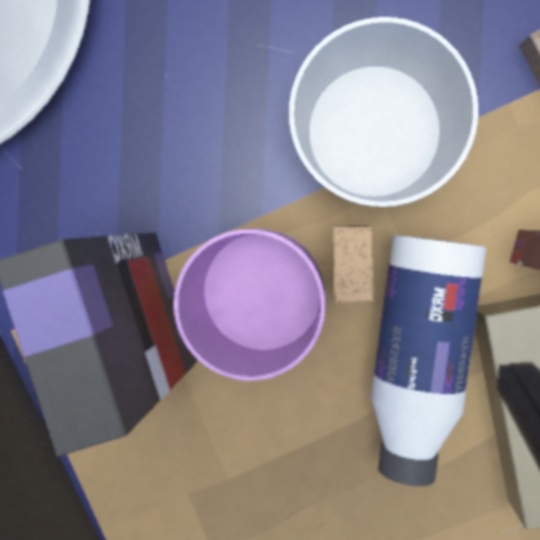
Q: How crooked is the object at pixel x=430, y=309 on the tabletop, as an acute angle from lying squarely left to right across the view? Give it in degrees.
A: 83
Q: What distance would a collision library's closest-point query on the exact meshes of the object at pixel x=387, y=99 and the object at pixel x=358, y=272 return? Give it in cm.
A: 1
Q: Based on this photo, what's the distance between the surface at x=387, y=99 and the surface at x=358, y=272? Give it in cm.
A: 11
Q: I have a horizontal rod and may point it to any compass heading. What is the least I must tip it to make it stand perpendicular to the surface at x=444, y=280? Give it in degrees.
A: 86
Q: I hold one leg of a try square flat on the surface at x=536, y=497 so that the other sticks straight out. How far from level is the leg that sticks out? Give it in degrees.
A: 90
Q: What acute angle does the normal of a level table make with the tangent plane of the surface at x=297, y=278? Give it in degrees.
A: 90
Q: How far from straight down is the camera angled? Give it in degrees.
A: 7
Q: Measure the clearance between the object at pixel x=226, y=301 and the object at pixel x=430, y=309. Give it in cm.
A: 3
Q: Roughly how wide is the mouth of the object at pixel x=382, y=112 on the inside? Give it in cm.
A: 8
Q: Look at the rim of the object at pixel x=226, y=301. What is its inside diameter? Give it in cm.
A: 7
